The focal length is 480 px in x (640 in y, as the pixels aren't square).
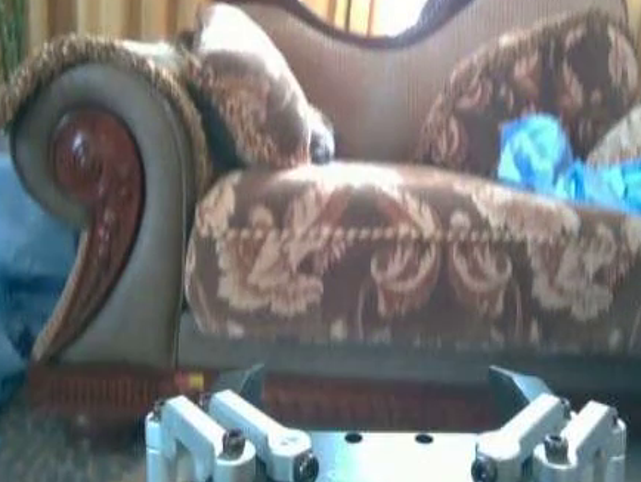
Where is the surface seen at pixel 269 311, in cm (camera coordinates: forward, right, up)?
(88.7, -9.0, -9.5)

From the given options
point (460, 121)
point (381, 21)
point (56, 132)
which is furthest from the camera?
point (381, 21)

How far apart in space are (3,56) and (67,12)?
0.409 meters

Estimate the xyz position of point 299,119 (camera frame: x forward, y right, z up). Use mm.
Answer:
(1077, -45, 204)

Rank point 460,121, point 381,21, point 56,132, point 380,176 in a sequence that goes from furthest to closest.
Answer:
point 381,21
point 460,121
point 380,176
point 56,132

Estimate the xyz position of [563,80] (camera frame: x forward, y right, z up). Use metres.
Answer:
(1.556, 0.820, 0.404)

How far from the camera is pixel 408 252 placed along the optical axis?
903 mm

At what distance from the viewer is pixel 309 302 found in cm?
89.2

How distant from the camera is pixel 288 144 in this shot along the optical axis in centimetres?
102.8

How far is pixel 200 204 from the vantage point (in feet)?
3.043

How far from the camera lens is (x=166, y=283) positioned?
93.8 centimetres

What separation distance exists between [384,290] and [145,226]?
17.85 inches

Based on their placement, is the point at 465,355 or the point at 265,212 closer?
the point at 265,212

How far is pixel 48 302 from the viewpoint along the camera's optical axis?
120.2 centimetres

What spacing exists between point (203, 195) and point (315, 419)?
412mm

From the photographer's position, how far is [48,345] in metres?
0.954

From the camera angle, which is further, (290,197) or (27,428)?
(27,428)

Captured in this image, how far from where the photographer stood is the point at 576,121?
61.03 inches

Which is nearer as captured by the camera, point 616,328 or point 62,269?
point 616,328

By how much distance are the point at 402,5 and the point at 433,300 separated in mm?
1654

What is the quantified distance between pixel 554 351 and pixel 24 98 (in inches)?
40.70

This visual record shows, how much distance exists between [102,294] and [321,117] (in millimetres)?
814

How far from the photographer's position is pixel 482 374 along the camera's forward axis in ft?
3.448
